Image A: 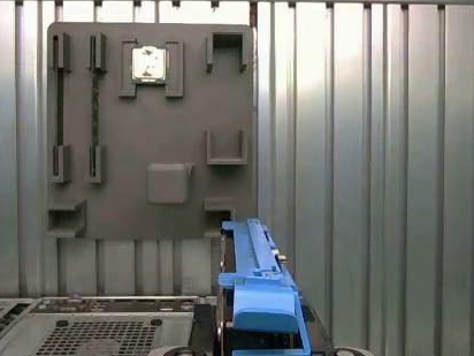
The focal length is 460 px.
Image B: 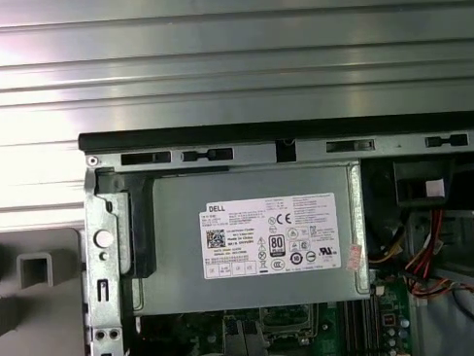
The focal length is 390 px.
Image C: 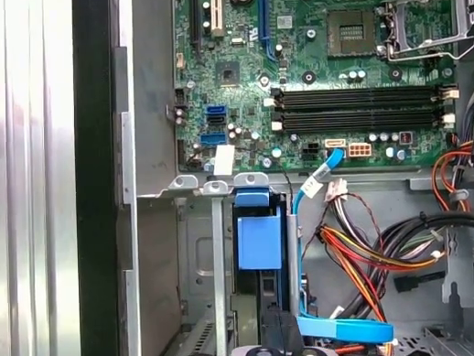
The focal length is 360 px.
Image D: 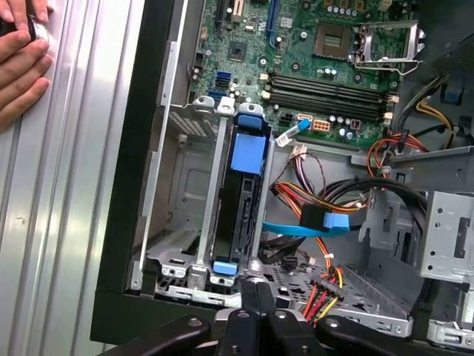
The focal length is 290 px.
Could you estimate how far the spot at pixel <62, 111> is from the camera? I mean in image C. It's 37.3cm away.
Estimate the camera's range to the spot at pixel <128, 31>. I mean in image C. About 18.6cm.
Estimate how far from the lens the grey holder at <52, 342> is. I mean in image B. Close to 34.9cm.
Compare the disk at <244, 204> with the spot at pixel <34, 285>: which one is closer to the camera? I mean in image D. Looks like the disk at <244, 204>.
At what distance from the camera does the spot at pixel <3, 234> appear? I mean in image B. I'd say 35.6cm.
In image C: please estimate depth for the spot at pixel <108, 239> I'd say 17.5cm.
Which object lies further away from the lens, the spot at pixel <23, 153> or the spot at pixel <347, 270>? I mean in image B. The spot at pixel <23, 153> is deeper.
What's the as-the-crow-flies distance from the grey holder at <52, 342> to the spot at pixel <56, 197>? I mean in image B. Approximately 13.7cm.
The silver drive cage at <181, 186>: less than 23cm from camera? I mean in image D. No.
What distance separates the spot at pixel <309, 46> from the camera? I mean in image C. Somewhere near 32.8cm.
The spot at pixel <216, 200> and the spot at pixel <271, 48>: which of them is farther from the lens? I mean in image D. The spot at pixel <271, 48>.
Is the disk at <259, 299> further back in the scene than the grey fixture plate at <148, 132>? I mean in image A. No.
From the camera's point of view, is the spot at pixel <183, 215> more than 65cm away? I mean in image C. No.
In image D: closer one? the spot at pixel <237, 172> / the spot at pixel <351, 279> That's the spot at pixel <237, 172>.
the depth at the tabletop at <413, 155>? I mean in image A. Approximately 48.6cm.
